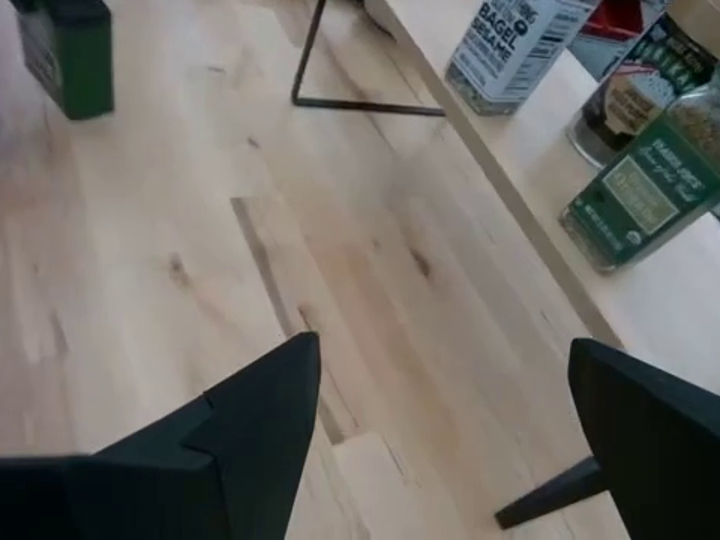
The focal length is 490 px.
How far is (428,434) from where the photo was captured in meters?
0.319

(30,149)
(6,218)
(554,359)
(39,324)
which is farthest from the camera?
(554,359)

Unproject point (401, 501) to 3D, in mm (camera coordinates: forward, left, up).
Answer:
(286, -25, -138)

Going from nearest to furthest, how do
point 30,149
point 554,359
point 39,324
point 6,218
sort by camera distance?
point 39,324 < point 6,218 < point 30,149 < point 554,359

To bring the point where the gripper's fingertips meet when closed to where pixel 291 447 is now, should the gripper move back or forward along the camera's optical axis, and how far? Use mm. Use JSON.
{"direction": "back", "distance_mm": 20}

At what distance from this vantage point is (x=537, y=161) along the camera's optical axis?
0.284m

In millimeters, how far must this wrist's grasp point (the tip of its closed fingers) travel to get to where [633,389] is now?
40

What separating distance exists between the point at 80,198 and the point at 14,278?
0.068 m

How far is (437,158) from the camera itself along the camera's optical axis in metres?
0.509

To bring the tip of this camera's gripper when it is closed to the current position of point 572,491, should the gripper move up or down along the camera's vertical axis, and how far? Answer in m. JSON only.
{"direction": "down", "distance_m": 0.097}

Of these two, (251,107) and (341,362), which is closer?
(341,362)

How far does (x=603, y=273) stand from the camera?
24.0 centimetres

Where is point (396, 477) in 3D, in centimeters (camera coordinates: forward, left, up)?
(29.4, -2.3, -12.7)

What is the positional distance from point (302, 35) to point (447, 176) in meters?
0.231

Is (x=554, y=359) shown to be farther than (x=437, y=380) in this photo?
Yes

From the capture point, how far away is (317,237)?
1.258 feet

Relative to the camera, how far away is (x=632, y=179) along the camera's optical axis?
0.215 m

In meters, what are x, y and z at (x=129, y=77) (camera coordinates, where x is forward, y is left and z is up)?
(0.411, 0.185, 0.156)

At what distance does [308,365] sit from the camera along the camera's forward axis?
9.4 cm

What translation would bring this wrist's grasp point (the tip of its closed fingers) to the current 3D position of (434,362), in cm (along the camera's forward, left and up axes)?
(24.6, -3.5, -4.8)

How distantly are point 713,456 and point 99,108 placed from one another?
386mm

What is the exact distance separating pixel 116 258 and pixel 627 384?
0.307 meters

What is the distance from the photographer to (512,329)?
403 mm

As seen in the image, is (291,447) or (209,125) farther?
(209,125)

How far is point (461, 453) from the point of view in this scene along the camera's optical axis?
31.8cm

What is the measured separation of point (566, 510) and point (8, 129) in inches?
17.90

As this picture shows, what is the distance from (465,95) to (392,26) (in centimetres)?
8.4
